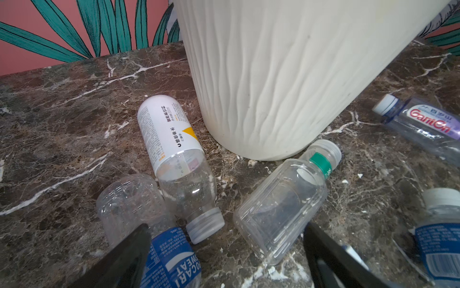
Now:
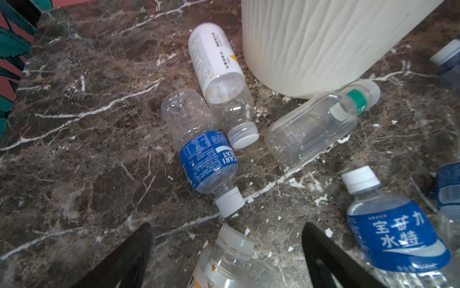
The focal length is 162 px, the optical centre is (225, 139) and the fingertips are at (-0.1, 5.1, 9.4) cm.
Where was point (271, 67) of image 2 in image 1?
[230, 136]
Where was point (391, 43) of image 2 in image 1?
[339, 112]
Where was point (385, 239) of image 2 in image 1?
out of view
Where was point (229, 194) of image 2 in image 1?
out of view
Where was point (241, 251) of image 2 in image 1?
out of view
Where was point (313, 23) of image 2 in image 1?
[262, 104]
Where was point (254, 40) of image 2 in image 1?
[208, 111]
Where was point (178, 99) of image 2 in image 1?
[118, 194]
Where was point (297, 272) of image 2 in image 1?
out of view
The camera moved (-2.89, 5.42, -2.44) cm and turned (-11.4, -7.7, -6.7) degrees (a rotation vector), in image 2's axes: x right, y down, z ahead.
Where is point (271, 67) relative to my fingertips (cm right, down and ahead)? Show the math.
Match in image 1: (230, 136)
Lens distortion: small, but non-square pixels can throw off triangulation
Depth ~ 24.0 cm
Right of the camera ~ 6.8 cm
Down from the camera ~ -9.9 cm
From the fingertips = (right, down, depth) - fingertips = (6.8, -9.9, 24.0) - (-0.1, 5.1, 9.4) = (6.9, -15.0, 14.6) cm
Would closing now pinch that exact spot? no
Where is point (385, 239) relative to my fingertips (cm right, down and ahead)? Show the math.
Match in image 1: out of view, so can't triangulate
Depth ~ 15.1 cm
Right of the camera ~ 15.0 cm
Down from the camera ~ 8.8 cm
From the fingertips = (right, down, depth) - fingertips = (15.0, 8.8, 15.1) - (-0.1, 5.1, 9.4) = (15.1, 3.7, 5.7) cm
Would closing now pinch that exact spot? no
